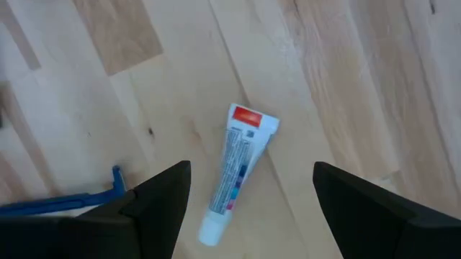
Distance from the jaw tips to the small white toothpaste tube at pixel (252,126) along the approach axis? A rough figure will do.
59mm.
